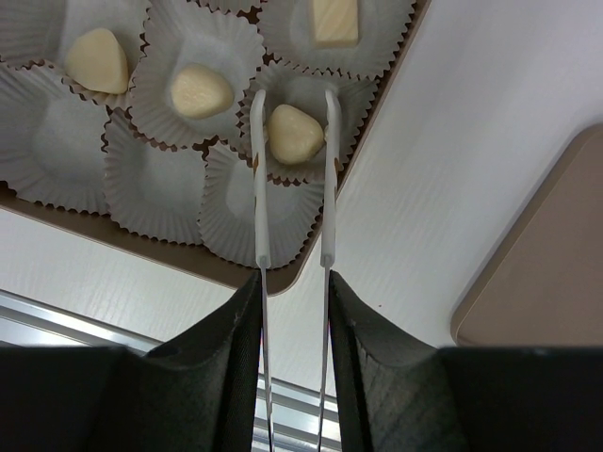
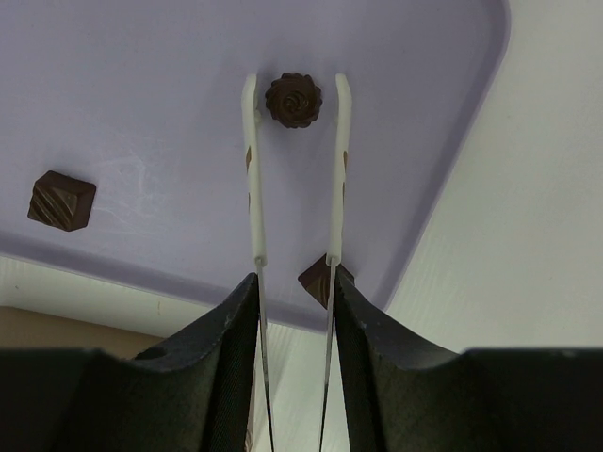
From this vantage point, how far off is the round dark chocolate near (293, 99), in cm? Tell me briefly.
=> Maybe 19.1 cm.
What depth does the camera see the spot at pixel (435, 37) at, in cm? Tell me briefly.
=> About 19.9 cm from the camera.
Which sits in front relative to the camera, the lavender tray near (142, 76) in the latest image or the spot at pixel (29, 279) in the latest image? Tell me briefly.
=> the lavender tray near (142, 76) in the latest image
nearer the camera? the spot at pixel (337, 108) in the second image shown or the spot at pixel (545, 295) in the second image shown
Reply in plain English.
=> The spot at pixel (337, 108) in the second image shown, it seems.
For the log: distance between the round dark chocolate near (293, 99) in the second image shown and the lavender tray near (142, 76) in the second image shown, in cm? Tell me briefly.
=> Best guess: 8.1 cm.
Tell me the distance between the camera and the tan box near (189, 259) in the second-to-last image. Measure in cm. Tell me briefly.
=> Roughly 20.8 cm.
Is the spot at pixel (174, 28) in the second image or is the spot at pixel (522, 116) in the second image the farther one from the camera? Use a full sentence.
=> I think the spot at pixel (522, 116) in the second image.
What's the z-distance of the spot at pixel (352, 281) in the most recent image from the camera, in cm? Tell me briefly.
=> Roughly 23.9 cm from the viewpoint.
